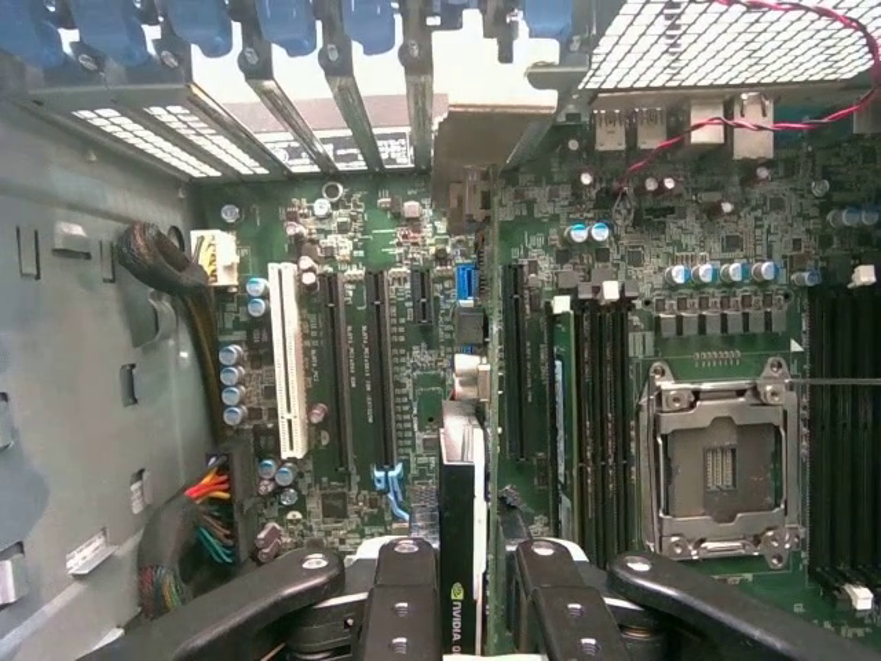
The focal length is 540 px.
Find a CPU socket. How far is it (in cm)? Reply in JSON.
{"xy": [717, 439], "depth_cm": 25.2}
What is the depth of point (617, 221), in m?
0.246
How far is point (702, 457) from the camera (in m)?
0.252
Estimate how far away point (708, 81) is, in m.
0.204
